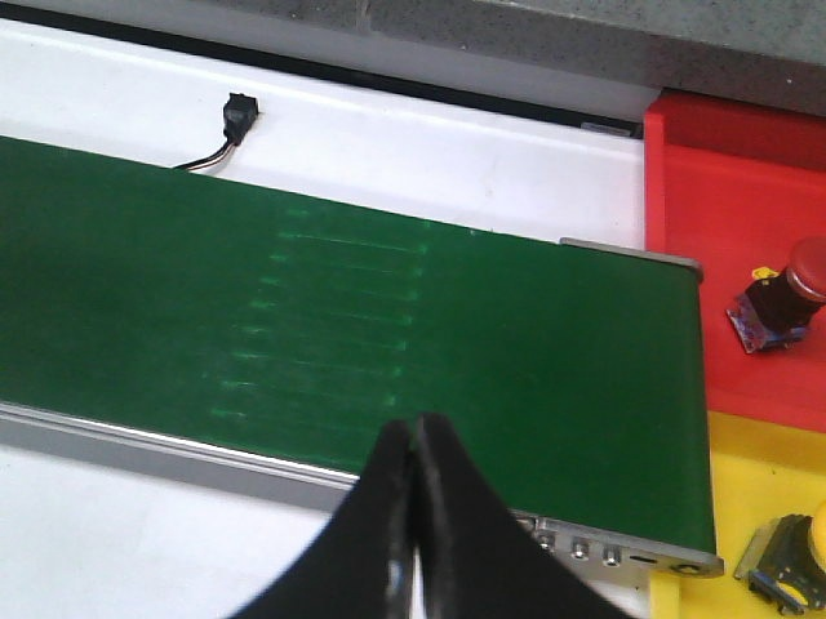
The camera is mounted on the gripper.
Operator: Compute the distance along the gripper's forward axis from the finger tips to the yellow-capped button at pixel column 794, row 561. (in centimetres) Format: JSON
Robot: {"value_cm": 13.7}
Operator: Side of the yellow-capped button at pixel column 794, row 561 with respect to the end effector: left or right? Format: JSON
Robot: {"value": "right"}
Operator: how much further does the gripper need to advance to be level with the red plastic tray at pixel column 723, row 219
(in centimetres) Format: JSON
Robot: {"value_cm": 35.0}
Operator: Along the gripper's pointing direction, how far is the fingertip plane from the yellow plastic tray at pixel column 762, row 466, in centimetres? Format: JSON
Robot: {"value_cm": 20.6}
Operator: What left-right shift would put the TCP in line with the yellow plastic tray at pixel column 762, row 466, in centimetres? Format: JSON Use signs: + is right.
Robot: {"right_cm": 19.3}
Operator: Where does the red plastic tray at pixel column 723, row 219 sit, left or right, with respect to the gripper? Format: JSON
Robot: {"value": "right"}
